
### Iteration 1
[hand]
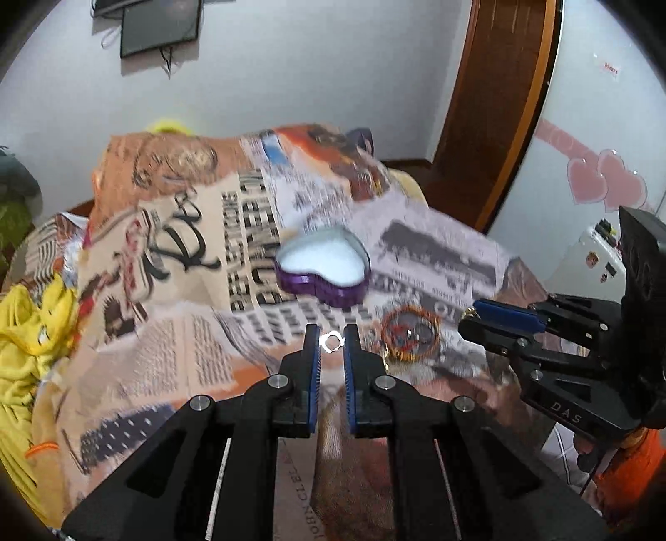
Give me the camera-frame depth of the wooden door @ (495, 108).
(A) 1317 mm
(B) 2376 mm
A
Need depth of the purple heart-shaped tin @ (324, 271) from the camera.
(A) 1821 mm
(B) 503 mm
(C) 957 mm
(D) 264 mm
D
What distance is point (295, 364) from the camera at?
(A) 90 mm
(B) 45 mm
A

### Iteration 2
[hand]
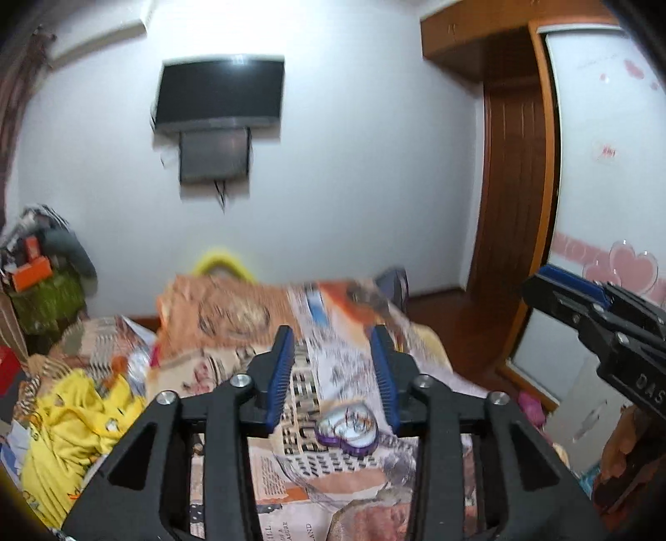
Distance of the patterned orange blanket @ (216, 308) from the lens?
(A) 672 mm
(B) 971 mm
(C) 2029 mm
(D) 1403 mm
A
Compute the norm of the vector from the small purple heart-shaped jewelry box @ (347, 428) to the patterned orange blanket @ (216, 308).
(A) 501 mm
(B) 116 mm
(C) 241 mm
A
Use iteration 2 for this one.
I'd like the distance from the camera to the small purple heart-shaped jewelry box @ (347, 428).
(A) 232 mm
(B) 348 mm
B
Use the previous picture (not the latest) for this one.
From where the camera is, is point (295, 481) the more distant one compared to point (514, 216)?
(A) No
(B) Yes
A
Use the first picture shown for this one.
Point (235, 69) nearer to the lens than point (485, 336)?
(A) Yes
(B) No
B
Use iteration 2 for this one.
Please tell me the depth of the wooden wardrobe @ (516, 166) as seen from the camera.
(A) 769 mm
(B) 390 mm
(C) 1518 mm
C
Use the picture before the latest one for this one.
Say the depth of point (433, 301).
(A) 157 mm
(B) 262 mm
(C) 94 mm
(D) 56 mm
B
